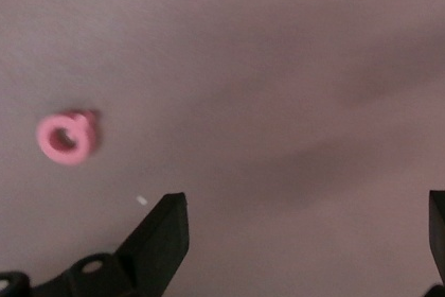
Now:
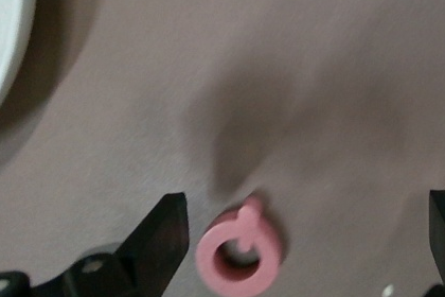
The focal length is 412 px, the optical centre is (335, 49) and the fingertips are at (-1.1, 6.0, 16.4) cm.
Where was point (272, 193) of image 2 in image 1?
[104, 116]
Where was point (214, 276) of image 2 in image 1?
[47, 144]
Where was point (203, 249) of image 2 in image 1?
[45, 126]
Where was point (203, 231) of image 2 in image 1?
[51, 113]
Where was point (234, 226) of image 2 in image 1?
[71, 122]
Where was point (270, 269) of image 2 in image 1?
[81, 155]
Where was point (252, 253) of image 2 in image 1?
[74, 140]
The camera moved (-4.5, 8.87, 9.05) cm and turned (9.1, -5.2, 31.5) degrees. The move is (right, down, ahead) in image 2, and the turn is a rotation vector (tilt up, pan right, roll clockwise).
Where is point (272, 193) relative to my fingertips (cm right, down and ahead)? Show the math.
Same point in image 1: (104, 116)
Lens distortion: small
With the camera's turn undone = (104, 116) rotated by (-9.1, 5.2, -31.5) degrees = (224, 284)
Shift in y = 284 - 193 = 91 px
Pixels from centre = 284 - 49 = 235 px
Depth = (focal length · move down - pixels from centre · move ahead) / shift = (412 · 8.87 - 235 · 9.05) / 91 = (3654.44 - 2126.75) / 91 = 1527.69 / 91 = 16.8 cm
Right of the camera = (x - centre x) · depth / focal length = (272 - 335) · 16.8 / 412 = -2.6 cm
Down from the camera = (y - centre y) · depth / focal length = (193 - 49) · 16.8 / 412 = 5.9 cm
From the fingertips = (right, down, depth) - fingertips = (-2.6, 5.9, 16.8) - (-1.1, 6.0, 16.4) = (-1.5, -0.1, 0.4) cm
Between the fingers? yes
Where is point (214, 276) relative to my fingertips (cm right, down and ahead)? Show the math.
Same point in image 1: (47, 144)
Lens distortion: small
With the camera's turn undone = (47, 144) rotated by (-9.1, 5.2, -31.5) degrees = (188, 340)
Shift in y = 340 - 276 = 64 px
Pixels from centre = 340 - 49 = 291 px
Depth = (focal length · move down - pixels from centre · move ahead) / shift = (412 · 8.87 - 291 · 9.05) / 64 = (3654.44 - 2633.55) / 64 = 1020.89 / 64 = 16.0 cm
Right of the camera = (x - centre x) · depth / focal length = (214 - 335) · 16.0 / 412 = -4.7 cm
Down from the camera = (y - centre y) · depth / focal length = (276 - 49) · 16.0 / 412 = 8.8 cm
From the fingertips = (right, down, depth) - fingertips = (-4.7, 8.8, 16.0) - (-1.1, 6.0, 16.4) = (-3.6, 2.8, -0.4) cm
Between the fingers? no
